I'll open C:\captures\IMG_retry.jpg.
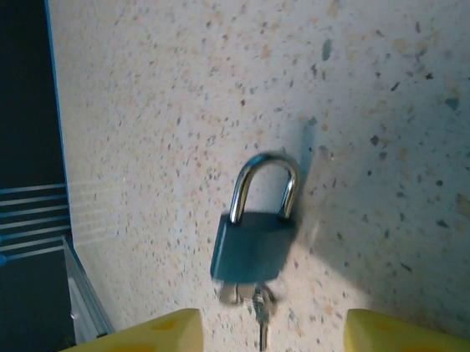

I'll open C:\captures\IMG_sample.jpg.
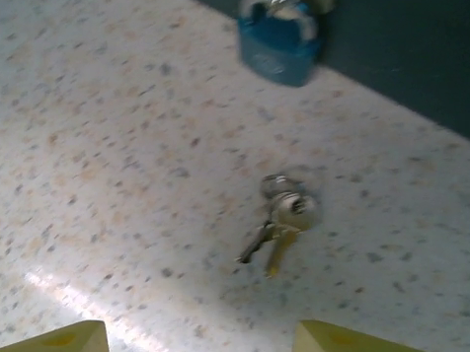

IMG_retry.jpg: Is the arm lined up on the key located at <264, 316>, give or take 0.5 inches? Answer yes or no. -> no
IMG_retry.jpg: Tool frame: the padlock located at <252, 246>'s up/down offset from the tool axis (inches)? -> Moving 0.5 inches up aligns it.
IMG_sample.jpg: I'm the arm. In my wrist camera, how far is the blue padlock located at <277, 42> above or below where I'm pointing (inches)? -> Should be 2.5 inches up.
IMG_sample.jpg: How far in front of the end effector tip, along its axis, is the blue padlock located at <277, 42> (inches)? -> I'd say 1.9 inches.
